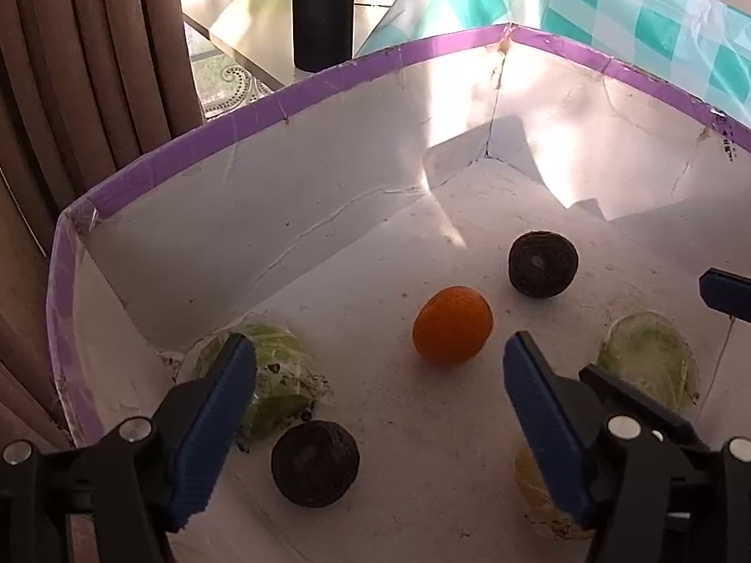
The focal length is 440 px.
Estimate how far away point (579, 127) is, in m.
0.293
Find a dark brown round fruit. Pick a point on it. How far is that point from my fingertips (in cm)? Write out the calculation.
Where the fingertips would meet: pixel (381, 344), depth ≈ 13.1 cm
Dark brown round fruit: pixel (541, 260), depth ≈ 24.2 cm
Ahead = object depth − fingertip depth = 24.2 − 13.1 = 11.1 cm
Right of the fingertips ≈ 9.1 cm
Down from the fingertips ≈ -1.7 cm
Straight-line distance = √(ahead² + right² + down²) = √(11.1² + 9.1² + (-1.7)²) = 14.5 cm
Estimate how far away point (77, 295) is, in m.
0.122
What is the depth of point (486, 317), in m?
0.211
